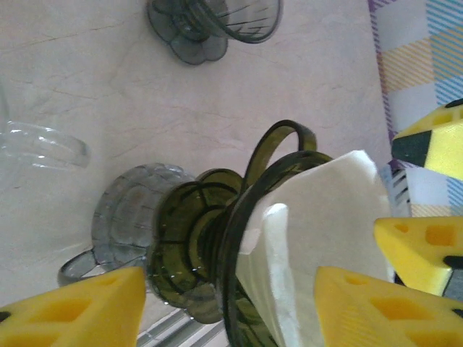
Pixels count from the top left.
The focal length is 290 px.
Roughly where is the green dripper relative to the camera, in m? Use x right, y up, z forward for the axes and give x, y, z.
Answer:
(-0.023, -0.042, 0.169)
Position of the filter w.r.t. the fingertips, camera axes x right, y up, z forward, in m.
Answer:
(0.039, 0.020, 0.024)
